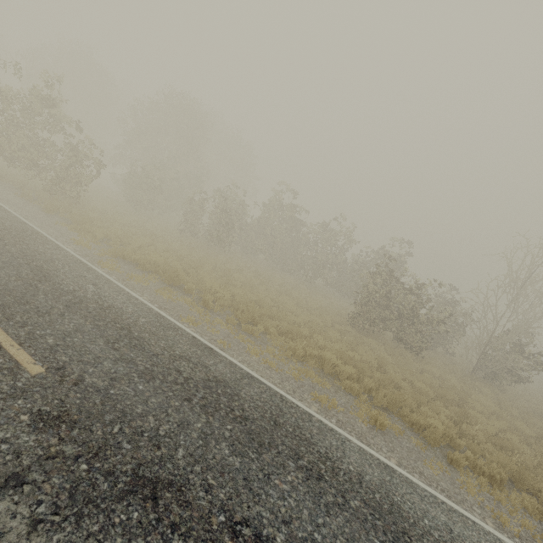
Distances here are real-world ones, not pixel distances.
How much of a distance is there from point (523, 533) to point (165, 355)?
27.5 feet

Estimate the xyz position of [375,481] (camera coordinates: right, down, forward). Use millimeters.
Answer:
(1901, 3840, 4965)

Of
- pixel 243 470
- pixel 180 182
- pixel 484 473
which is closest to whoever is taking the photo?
pixel 243 470

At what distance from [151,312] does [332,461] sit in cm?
560

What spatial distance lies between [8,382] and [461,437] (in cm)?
1206

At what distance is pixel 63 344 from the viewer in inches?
188

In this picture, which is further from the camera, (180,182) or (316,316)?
(180,182)

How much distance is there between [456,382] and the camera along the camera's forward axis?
1464cm

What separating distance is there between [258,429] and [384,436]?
396cm

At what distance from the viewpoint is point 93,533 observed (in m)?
2.62

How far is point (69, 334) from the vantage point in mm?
5102

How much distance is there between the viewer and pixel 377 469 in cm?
533

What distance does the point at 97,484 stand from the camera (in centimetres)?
301

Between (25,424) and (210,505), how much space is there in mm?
2443

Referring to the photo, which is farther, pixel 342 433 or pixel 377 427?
pixel 377 427

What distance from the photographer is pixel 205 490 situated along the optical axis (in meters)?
3.44

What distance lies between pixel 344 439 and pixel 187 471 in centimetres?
362

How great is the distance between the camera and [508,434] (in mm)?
9898

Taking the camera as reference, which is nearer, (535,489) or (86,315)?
(86,315)

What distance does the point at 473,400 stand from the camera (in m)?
12.6

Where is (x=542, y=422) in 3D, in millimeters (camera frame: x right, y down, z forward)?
(13892, 7718, 13914)

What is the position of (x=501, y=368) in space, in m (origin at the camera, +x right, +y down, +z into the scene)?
(14.37, 6.06, 16.94)

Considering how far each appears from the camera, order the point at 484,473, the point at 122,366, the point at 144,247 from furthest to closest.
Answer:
the point at 144,247, the point at 484,473, the point at 122,366
